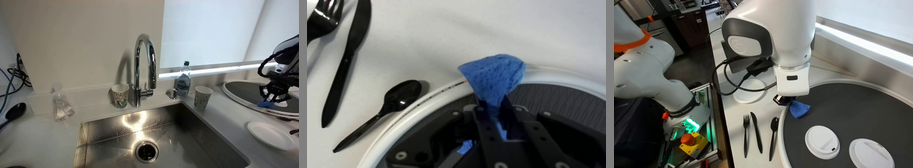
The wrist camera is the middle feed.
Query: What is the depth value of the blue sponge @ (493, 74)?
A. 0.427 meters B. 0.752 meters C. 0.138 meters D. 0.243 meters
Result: C
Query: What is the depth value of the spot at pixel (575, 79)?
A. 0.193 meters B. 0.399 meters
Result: A
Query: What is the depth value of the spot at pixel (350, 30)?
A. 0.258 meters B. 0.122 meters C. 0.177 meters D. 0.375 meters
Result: C
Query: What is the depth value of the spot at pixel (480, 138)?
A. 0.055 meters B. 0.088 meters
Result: B
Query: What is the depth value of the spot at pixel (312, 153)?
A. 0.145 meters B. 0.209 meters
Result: B
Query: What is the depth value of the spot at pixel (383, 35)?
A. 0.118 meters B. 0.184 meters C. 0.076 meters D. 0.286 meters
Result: B
